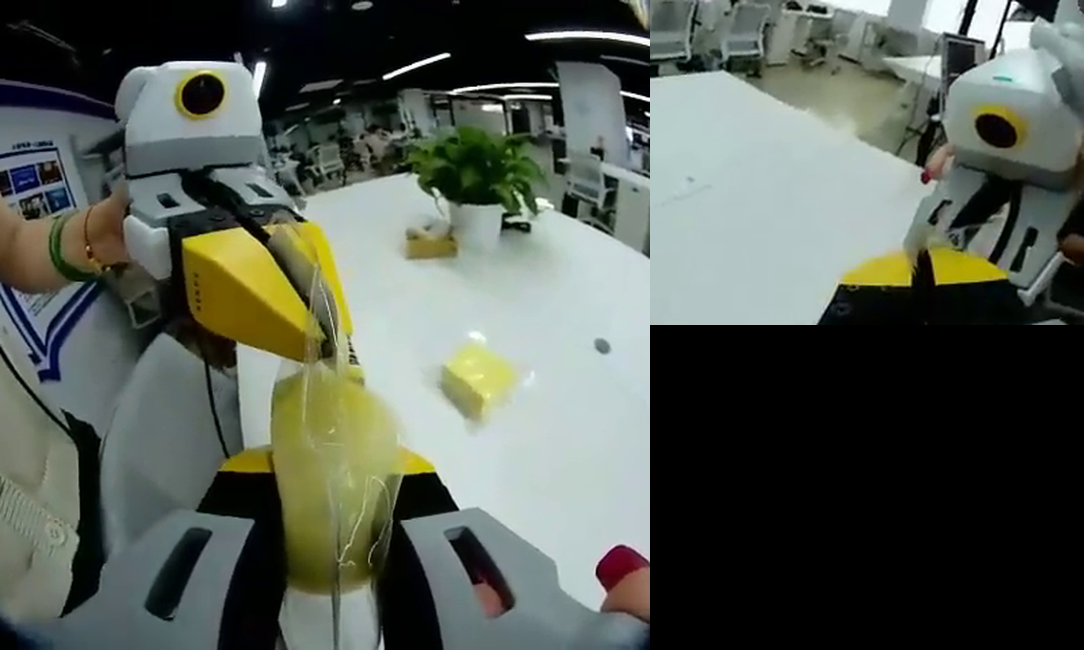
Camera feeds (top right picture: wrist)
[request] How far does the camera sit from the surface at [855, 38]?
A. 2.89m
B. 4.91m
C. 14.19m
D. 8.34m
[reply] B. 4.91m
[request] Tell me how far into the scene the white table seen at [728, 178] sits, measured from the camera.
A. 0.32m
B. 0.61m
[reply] B. 0.61m
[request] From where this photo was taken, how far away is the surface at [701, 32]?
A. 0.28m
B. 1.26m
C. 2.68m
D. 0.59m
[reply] C. 2.68m
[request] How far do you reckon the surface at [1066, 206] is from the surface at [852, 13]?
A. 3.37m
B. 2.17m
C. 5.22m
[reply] C. 5.22m
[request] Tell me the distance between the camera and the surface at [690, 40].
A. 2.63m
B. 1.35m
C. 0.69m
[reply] A. 2.63m
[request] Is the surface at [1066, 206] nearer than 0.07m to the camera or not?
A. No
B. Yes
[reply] A. No
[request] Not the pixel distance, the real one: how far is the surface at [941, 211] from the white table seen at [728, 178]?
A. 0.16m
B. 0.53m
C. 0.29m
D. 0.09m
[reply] B. 0.53m
